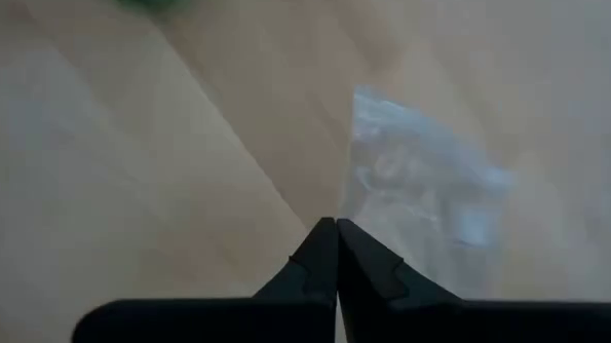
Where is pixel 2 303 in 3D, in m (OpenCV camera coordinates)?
(-0.131, 0.057, 0.143)

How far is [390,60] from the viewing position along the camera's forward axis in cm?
20.0

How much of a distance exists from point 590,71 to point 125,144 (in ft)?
1.038

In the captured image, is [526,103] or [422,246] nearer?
[422,246]

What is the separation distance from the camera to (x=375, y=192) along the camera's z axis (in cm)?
19.1

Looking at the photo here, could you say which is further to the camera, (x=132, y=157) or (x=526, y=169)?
(x=526, y=169)

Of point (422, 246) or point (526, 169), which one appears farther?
point (526, 169)

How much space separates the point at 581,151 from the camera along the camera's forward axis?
0.236 meters

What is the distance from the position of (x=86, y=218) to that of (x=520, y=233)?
0.251 meters

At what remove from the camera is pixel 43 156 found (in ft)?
0.495

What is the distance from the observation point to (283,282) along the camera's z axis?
0.208 ft

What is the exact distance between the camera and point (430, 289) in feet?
0.203

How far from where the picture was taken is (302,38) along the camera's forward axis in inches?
7.33

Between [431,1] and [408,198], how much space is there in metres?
0.127

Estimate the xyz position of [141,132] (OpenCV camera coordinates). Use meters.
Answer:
(-0.080, -0.019, 0.162)

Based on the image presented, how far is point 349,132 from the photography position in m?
0.190

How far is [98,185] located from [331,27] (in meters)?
0.147
